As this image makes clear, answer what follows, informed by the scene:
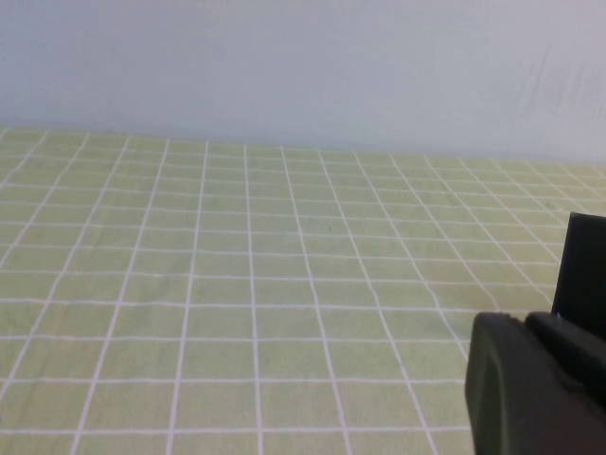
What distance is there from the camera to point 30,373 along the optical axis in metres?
0.362

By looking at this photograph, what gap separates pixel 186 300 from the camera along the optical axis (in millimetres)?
450

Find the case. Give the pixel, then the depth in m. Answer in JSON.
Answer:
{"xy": [582, 265], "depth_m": 0.376}

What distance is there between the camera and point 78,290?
0.450 metres

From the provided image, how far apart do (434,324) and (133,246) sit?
0.272 m

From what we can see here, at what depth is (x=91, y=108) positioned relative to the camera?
2.390ft

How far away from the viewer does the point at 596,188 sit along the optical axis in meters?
0.751

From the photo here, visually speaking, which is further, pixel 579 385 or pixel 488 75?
pixel 488 75

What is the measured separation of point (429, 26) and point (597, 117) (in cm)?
28.0

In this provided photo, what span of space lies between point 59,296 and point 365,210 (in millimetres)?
329

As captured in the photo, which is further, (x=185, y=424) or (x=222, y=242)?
(x=222, y=242)

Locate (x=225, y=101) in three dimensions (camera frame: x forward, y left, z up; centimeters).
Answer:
(73.6, 9.5, 17.2)

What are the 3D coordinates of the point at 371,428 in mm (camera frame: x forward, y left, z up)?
(346, -43, -116)

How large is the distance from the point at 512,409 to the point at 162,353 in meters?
0.342

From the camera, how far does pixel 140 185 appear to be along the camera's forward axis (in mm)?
647

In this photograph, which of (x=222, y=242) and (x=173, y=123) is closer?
(x=222, y=242)

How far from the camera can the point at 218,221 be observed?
581 mm

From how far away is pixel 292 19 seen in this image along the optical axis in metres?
0.686
